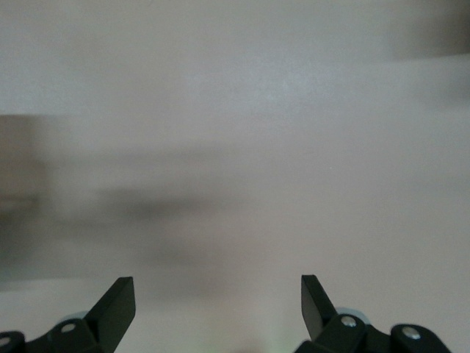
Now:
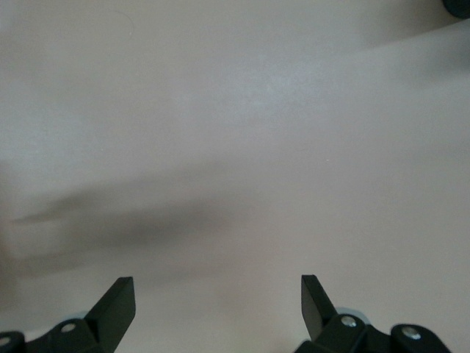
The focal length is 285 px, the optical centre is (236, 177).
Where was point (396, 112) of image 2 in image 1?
[408, 131]
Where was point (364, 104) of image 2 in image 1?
[377, 118]
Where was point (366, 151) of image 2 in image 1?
[370, 165]
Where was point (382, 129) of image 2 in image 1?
[390, 146]
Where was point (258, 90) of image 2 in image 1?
[273, 84]
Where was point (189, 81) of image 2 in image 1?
[203, 62]
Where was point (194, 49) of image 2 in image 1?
[214, 29]
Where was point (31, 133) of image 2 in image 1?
[28, 87]
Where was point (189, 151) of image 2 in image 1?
[191, 135]
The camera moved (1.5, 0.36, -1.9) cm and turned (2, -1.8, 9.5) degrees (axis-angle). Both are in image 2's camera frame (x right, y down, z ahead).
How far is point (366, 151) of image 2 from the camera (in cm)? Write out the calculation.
Match in image 1: (370, 165)
Lens distortion: small
Without the rotation = (370, 165) rotated by (-2, 1.8, -9.5) degrees = (378, 152)
Parallax in x = 378 - 366 = 12 px
Pixels from centre = 378 - 236 = 142 px
Depth = (focal length × move right - pixels from centre × move ahead) / parallax = (285 × 1.5 - 142 × (-1.9)) / 12 = (427.5 - (-269.8)) / 12 = 697.3 / 12 = 58.1 cm
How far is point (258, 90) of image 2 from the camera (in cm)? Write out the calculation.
Match in image 1: (273, 84)
Lens distortion: small
Without the rotation = (273, 84) rotated by (-2, 1.8, -9.5) degrees = (267, 89)
Parallax in x = 267 - 258 = 9 px, too small to triangulate
Depth by eye ≈ 55.5 cm
